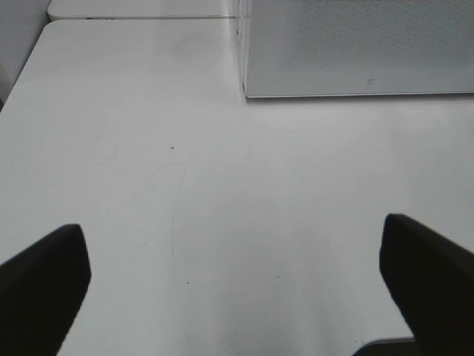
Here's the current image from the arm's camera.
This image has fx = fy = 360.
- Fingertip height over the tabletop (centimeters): 24.9
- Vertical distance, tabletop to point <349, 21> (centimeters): 12.9
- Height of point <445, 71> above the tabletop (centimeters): 4.9
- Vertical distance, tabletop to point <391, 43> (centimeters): 9.6
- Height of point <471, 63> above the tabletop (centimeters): 6.1
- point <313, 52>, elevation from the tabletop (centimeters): 8.6
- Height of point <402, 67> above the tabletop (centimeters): 5.7
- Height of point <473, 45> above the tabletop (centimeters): 9.0
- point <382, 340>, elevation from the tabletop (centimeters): 0.0
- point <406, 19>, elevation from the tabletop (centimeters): 12.9
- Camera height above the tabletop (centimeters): 36.1
